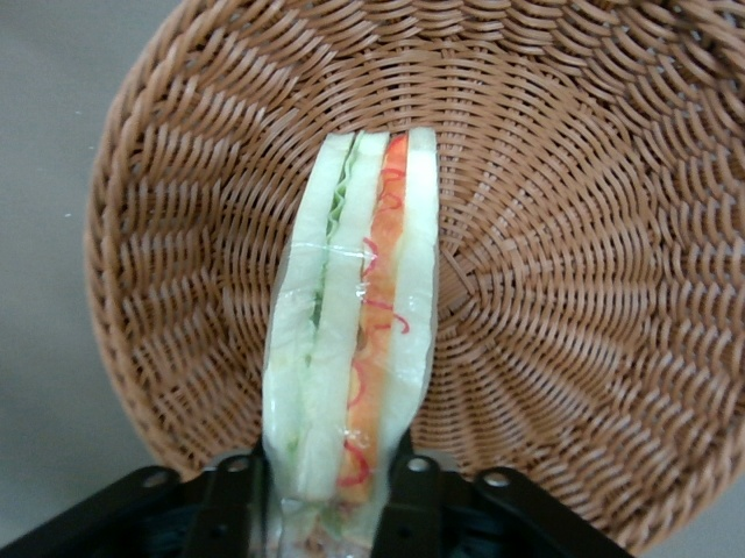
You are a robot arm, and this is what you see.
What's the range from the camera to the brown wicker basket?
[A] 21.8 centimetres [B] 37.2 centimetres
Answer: [A] 21.8 centimetres
